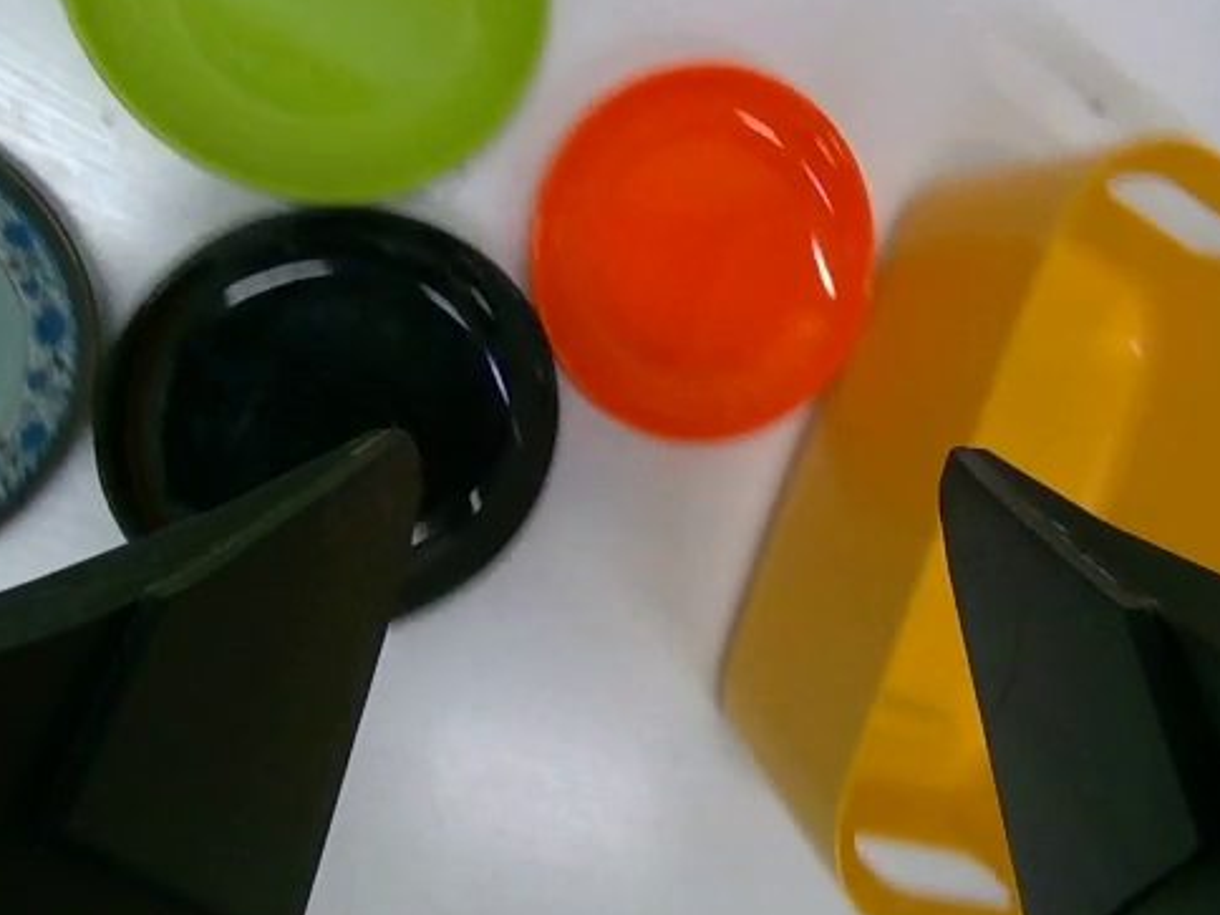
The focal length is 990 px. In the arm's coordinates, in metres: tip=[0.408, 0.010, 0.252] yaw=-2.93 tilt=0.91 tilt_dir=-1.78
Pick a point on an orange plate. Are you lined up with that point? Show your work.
Orange plate: at (704, 233)
Going straight down, the gripper lands at: (402, 348)
Offset right in the image ~ 0.119 m
Offset up in the image ~ 0.043 m
Image right, in the arm's axes = (cos(yaw), sin(yaw)) = (cos(-2.93), sin(-2.93)) = (-0.978, -0.210)
Image up, in the arm's axes = (-sin(yaw), cos(yaw)) = (0.210, -0.978)
Move = offset right * image right + offset up * image up = 0.119 * (-0.978, -0.210) + 0.043 * (0.210, -0.978) = (-0.107, -0.067) m
Target = tip + move = (0.408, 0.010) + (-0.107, -0.067) = (0.301, -0.057) m
Distance to move = sqrt((-0.107)**2 + (-0.067)**2) = 0.126 m
Lined up (within 0.02 m)? 0.126 >= 0.02, so no
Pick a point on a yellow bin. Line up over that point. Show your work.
Yellow bin: at (1180, 384)
Going straight down, the gripper lands at: (402, 348)
Offset right in the image ~ 0.384 m
Offset up in the image ~ -0.028 m
Image right, in the arm's axes = (cos(yaw), sin(yaw)) = (cos(-2.93), sin(-2.93)) = (-0.978, -0.210)
Image up, in the arm's axes = (-sin(yaw), cos(yaw)) = (0.210, -0.978)
Move = offset right * image right + offset up * image up = 0.384 * (-0.978, -0.210) + (-0.028) * (0.210, -0.978) = (-0.381, -0.053) m
Target = tip + move = (0.408, 0.010) + (-0.381, -0.053) = (0.027, -0.043) m
Distance to move = sqrt((-0.381)**2 + (-0.053)**2) = 0.385 m
Lined up before the move (within 0.02 m)? 0.385 >= 0.02, so no
